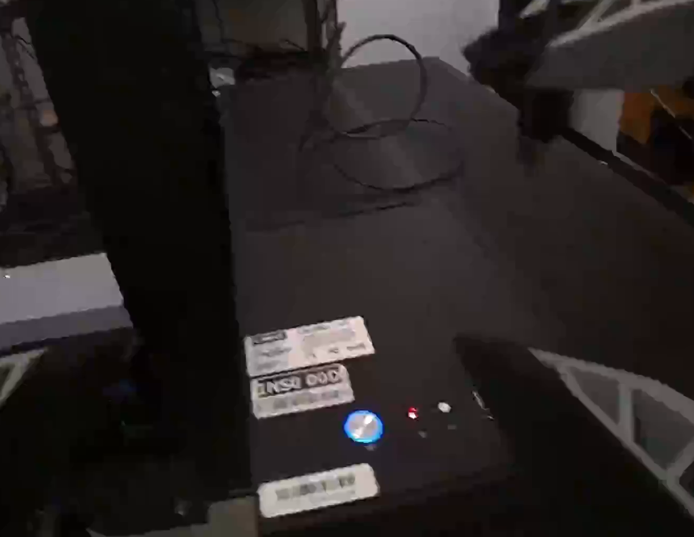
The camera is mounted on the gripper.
The estimated depth of the red light at [413, 413] from the camera is 257 millimetres.
A straight line from the blue-lit button at [361, 425] to the red light at [413, 413] would be 26 millimetres long.
The vector from the point at [554, 383] to the point at [680, 49] has a length of 109 millimetres.
The distance between the lens and the blue-lit button at [361, 425] is 253 millimetres.
In the depth comparison of the point at [13, 123] and the point at [540, 69], the closer one is the point at [540, 69].
From the viewpoint of this photo, the point at [680, 49] is 133 millimetres away.
As far as I can tell, the point at [261, 484] is 228 millimetres from the camera.
In terms of distance to the camera, between the point at [554, 383] and the point at [413, 137] the larger belongs to the point at [413, 137].
